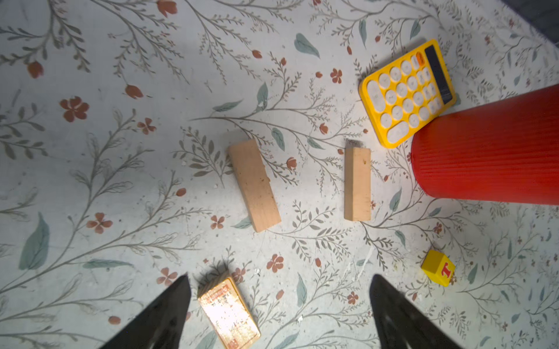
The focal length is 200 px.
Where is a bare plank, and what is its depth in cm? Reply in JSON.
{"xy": [253, 184], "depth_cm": 17.3}
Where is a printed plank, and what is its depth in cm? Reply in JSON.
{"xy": [228, 311], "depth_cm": 16.3}
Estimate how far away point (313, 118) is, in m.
0.212
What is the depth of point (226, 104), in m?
0.180
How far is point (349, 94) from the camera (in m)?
0.230
